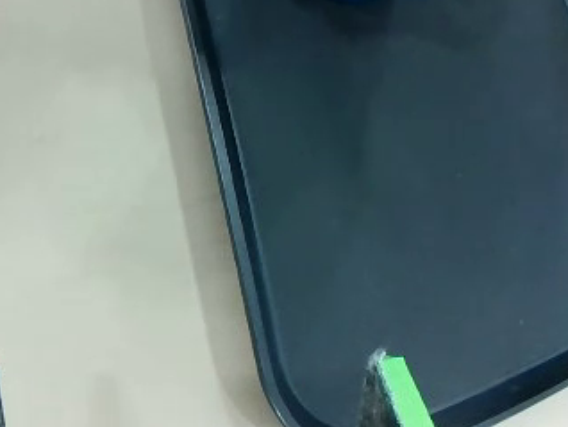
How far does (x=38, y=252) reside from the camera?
8.78 inches

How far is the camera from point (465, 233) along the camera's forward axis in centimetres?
30.1

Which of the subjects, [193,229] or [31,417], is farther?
[193,229]

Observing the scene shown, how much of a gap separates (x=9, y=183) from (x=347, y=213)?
139 mm

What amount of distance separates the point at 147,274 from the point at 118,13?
0.351ft

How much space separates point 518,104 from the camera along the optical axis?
329mm

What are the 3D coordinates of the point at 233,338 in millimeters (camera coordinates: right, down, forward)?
(-19, 49, 250)

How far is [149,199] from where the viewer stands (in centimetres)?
24.3

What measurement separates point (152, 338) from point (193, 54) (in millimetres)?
112

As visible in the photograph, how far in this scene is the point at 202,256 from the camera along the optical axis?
9.81 inches

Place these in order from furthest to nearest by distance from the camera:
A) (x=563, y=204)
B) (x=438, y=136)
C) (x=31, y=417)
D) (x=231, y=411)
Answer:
(x=563, y=204) > (x=438, y=136) > (x=231, y=411) > (x=31, y=417)

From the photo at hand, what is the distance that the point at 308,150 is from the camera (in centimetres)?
27.2

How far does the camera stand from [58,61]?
0.23 m

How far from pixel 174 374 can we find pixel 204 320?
24 mm

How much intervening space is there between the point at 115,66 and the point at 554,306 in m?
0.25

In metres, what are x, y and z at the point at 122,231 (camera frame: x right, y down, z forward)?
(-0.061, 0.007, 0.237)

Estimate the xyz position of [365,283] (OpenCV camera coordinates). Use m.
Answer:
(0.035, 0.030, 0.275)

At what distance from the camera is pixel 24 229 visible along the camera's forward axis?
0.728ft

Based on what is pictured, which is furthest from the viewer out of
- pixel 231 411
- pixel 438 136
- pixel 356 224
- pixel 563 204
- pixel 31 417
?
pixel 563 204

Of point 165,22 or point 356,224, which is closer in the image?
point 165,22

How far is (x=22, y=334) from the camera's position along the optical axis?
0.22 metres

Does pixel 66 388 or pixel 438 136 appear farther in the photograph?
pixel 438 136

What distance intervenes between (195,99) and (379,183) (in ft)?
0.29
